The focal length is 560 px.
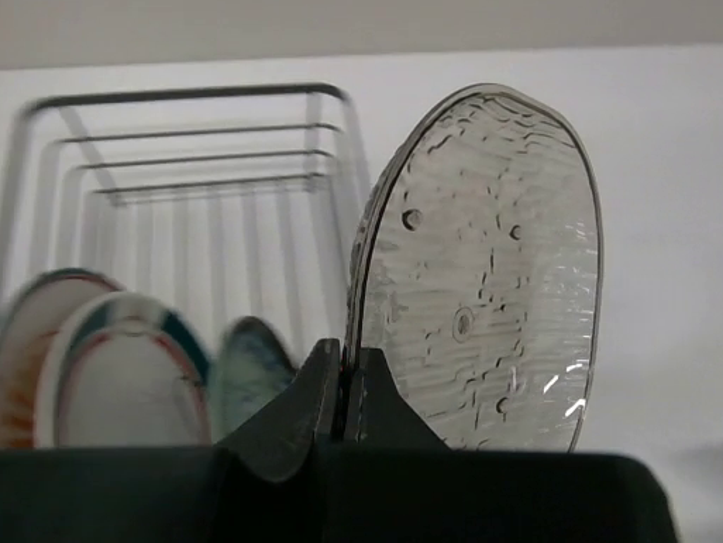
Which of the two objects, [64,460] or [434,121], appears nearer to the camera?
[64,460]

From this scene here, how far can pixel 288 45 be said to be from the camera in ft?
2.02

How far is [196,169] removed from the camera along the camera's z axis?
547 millimetres

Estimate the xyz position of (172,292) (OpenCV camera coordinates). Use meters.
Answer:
(-0.162, 0.018, 0.478)

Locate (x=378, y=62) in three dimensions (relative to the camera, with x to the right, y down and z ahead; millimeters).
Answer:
(19, -237, 637)

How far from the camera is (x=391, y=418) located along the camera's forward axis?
9.0 cm

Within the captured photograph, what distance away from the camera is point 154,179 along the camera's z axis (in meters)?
0.54

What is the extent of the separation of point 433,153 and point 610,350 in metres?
0.38

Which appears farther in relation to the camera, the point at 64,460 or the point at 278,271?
the point at 278,271

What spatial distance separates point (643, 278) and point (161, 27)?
539mm

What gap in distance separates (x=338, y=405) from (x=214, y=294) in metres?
0.40

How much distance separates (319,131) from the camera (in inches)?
22.78

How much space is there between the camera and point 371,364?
0.398 ft

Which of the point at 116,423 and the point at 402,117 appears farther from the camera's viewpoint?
the point at 402,117

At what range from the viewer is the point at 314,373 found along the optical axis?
116mm

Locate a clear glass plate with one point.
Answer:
(482, 275)

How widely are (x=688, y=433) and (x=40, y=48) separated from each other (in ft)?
2.34

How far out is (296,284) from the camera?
0.49m
